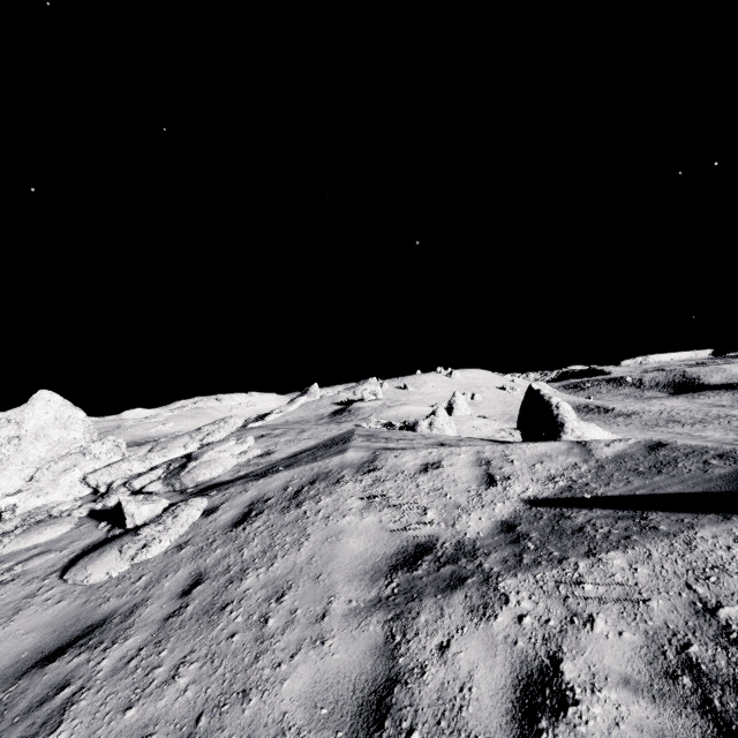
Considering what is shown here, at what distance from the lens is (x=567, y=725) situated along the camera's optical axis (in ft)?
7.76

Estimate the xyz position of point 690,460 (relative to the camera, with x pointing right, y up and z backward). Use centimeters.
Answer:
(485, -138, -557)

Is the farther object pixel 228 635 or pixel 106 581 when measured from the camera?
pixel 106 581

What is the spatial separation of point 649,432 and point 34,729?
76468 mm

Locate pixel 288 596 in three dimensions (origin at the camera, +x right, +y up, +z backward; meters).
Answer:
(-0.88, -2.50, -4.05)

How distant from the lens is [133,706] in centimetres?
329

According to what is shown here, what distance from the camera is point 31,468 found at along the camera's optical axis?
10.6 m

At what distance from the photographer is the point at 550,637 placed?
293cm

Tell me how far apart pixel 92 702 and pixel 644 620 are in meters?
4.90

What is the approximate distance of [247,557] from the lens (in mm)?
4988

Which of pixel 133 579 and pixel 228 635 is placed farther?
pixel 133 579

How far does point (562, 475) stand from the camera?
20.1ft

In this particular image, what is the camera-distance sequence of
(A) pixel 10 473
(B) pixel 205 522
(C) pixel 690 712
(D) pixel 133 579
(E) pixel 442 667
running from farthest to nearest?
(A) pixel 10 473, (B) pixel 205 522, (D) pixel 133 579, (E) pixel 442 667, (C) pixel 690 712

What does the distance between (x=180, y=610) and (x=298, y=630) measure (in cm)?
173

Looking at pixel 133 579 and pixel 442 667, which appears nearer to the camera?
pixel 442 667

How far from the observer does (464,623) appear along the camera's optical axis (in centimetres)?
322

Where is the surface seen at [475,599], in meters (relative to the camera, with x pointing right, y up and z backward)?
(0.99, -2.14, -3.43)

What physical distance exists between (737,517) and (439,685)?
3.39m

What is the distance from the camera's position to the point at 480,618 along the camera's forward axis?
323cm

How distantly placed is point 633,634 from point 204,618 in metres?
4.12

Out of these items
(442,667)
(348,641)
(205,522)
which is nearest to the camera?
(442,667)

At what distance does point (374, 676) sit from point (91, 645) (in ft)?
11.5

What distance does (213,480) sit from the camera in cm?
891
